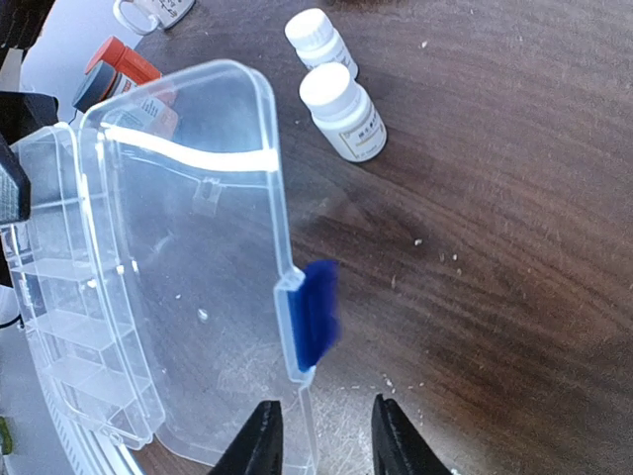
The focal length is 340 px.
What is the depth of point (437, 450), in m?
0.135
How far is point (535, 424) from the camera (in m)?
0.119
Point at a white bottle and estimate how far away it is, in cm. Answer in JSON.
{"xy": [346, 116], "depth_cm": 16.7}
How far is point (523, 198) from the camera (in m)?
0.154
